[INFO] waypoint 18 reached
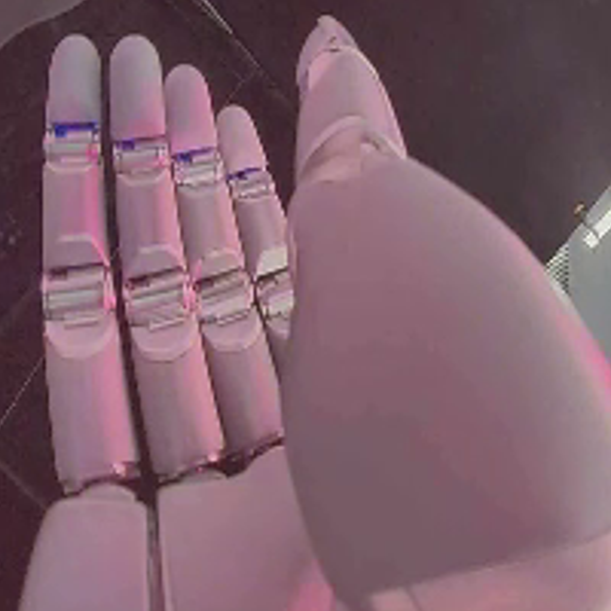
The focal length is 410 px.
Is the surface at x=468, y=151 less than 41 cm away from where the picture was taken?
no

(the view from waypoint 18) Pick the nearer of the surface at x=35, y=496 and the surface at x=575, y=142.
the surface at x=35, y=496

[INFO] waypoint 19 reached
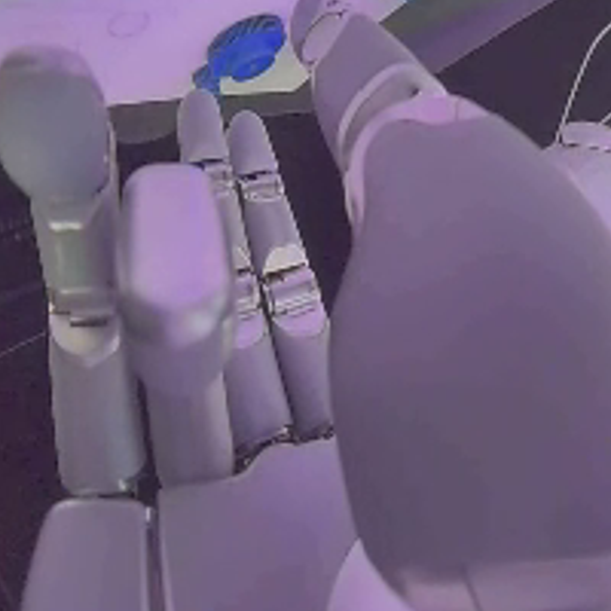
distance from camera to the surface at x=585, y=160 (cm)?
28.5 cm

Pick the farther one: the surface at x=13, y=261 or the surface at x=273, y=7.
the surface at x=13, y=261

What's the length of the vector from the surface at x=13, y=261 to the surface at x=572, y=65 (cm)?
106.9 cm

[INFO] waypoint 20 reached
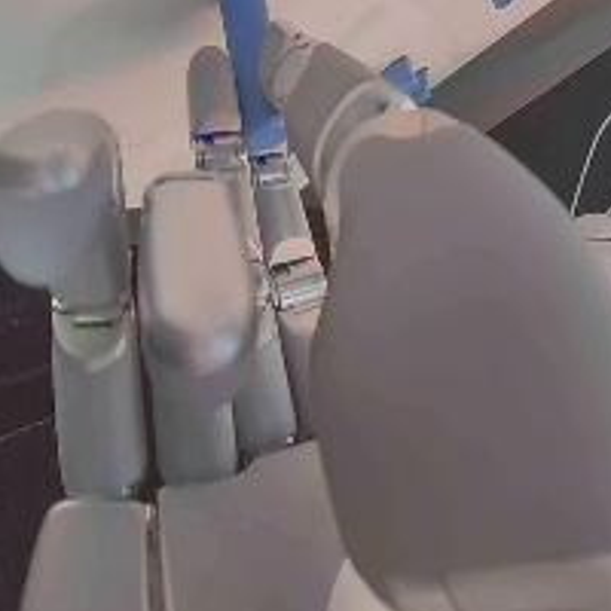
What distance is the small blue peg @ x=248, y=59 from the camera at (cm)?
12.0 cm

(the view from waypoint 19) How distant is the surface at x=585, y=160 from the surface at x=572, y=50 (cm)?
44.4 cm

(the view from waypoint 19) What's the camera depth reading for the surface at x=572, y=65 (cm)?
57.0 cm

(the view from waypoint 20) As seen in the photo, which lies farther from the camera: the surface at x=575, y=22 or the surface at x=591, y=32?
the surface at x=591, y=32

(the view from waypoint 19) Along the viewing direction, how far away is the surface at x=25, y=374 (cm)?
65.0 cm

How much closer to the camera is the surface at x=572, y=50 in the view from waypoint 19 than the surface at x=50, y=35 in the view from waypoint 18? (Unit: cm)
15.1 cm

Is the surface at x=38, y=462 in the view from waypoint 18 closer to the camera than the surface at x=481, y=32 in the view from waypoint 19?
no

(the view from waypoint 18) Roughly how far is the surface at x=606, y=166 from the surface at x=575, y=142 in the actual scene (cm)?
12.4 cm

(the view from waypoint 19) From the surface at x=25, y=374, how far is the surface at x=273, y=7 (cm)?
67.1 cm

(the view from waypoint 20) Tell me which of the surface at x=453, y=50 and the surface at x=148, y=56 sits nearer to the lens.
the surface at x=148, y=56

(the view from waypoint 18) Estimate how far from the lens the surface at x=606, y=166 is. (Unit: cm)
92.7 cm

